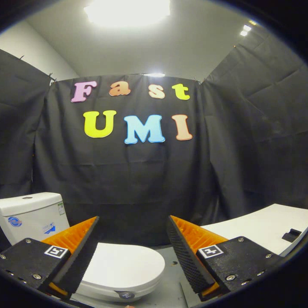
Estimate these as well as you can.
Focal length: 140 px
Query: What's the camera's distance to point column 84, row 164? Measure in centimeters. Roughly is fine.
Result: about 106cm
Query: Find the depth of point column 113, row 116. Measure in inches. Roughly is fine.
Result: about 49in
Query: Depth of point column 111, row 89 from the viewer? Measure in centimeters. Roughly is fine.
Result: about 135cm
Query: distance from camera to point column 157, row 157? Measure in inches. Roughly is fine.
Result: about 46in
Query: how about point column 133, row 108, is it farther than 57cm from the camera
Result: yep
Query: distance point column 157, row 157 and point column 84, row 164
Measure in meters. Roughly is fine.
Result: about 0.62m
